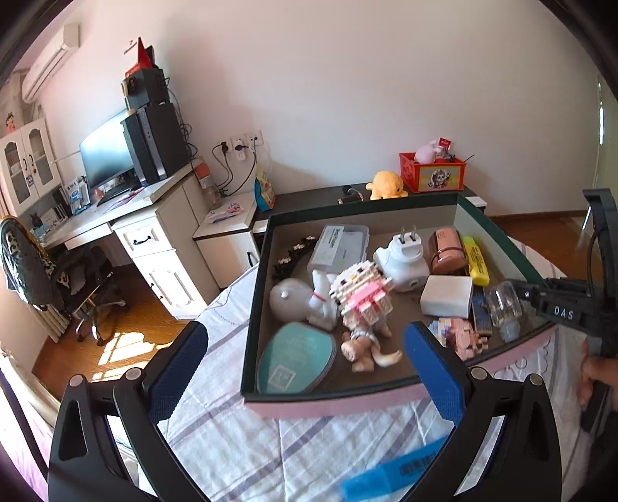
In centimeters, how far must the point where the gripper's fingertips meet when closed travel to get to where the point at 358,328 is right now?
6.4

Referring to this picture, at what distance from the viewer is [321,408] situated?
0.453 feet

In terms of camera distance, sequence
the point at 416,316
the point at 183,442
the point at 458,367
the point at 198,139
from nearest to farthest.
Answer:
the point at 458,367, the point at 183,442, the point at 416,316, the point at 198,139

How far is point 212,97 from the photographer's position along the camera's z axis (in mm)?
986

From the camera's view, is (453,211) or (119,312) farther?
(119,312)

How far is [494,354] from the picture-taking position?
0.383 feet

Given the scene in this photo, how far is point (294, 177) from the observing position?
4.174ft

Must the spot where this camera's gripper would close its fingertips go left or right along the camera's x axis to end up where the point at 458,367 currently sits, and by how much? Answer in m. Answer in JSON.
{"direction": "right", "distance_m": 0.055}

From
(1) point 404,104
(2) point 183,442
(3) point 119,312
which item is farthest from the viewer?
(3) point 119,312

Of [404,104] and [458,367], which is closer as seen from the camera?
[458,367]

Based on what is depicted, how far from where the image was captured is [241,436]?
0.146m

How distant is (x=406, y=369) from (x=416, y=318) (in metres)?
0.057

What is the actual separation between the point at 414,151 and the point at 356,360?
4.375 ft

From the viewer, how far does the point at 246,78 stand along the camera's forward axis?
93.7 centimetres

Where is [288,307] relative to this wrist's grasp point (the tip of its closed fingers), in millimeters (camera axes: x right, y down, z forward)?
(-13, 12, 74)

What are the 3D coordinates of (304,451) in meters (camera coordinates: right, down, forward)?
(0.000, 0.148, 0.133)

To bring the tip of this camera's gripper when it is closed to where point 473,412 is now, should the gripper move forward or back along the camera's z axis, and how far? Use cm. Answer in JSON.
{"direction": "back", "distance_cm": 8.7}

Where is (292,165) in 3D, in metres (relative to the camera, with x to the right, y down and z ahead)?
(-0.065, -0.487, 1.233)

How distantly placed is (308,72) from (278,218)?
3.474 ft

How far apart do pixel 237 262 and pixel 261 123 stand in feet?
2.388

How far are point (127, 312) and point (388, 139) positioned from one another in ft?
6.609

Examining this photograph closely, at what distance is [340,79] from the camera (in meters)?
0.948

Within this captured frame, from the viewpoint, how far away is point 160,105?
80.9 centimetres

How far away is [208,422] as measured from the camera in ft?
0.512

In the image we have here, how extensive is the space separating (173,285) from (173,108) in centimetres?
91.5

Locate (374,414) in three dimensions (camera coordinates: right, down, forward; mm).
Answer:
(55, 125, 149)

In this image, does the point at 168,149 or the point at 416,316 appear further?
the point at 168,149
